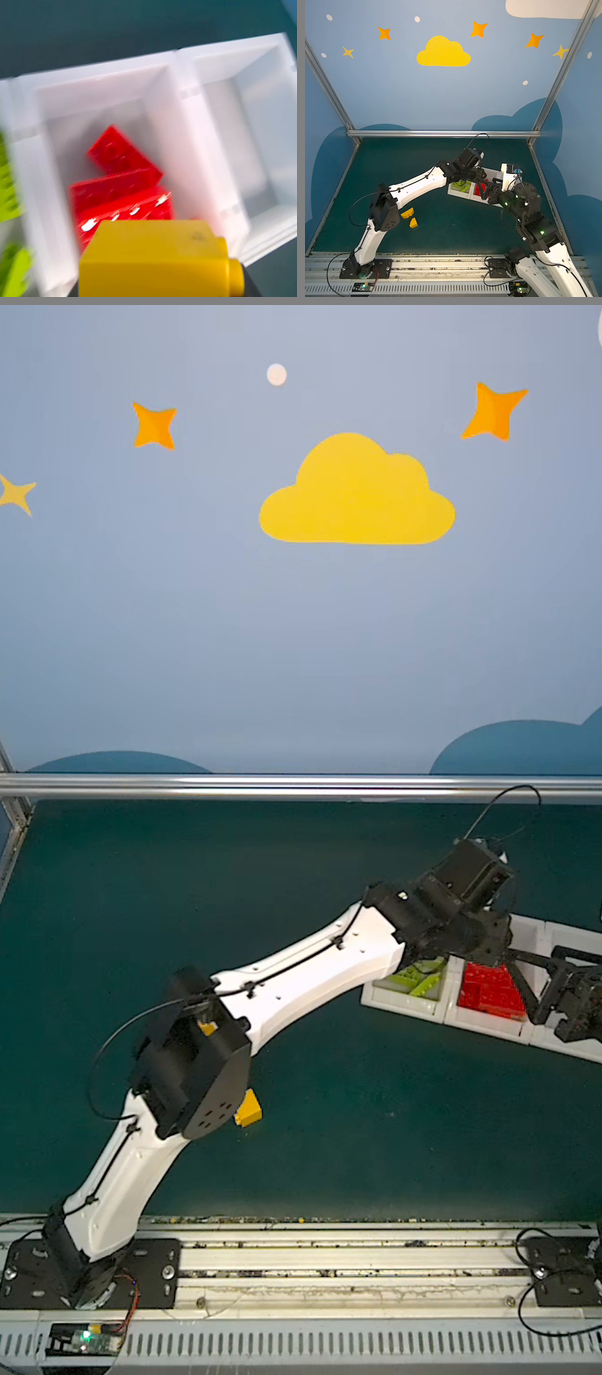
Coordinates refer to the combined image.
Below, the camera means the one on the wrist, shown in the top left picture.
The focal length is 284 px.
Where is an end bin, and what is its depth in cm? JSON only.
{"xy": [260, 138], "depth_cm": 31.4}
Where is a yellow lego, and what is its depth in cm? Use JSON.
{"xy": [158, 281], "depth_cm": 7.5}
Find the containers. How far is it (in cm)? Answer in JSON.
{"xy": [97, 74], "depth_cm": 20.3}
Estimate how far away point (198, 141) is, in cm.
21.1
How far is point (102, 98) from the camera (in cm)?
24.8
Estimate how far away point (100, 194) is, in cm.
21.5
